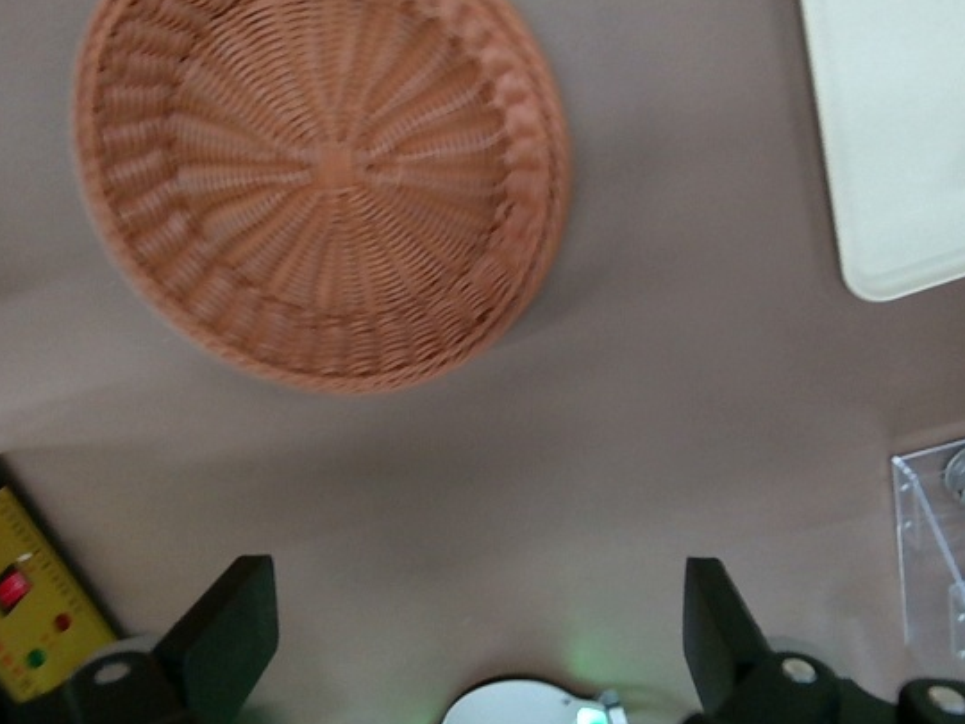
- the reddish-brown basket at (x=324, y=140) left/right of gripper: Left.
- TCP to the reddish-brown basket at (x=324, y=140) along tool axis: 309 mm.
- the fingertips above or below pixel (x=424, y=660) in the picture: Above.
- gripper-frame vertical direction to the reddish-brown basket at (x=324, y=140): Up.
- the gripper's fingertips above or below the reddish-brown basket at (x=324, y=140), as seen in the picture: Below.
